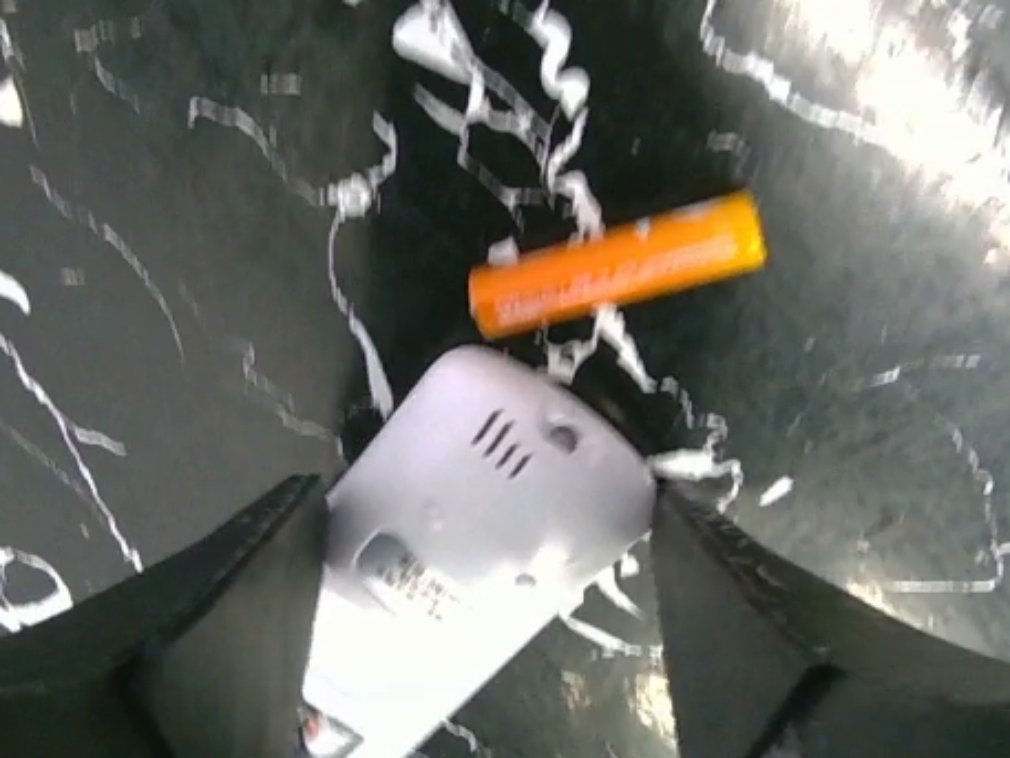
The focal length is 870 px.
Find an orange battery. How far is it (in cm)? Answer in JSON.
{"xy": [703, 241], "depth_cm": 12.0}
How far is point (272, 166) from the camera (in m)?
0.14
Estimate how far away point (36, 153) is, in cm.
14.0
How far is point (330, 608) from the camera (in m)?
0.14
